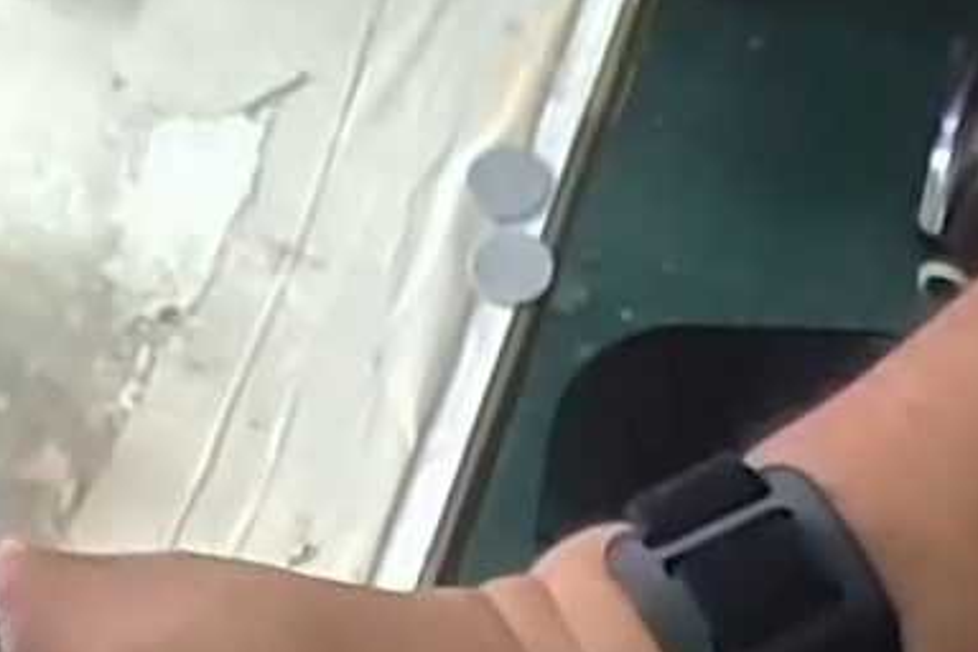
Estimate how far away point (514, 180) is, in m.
0.374
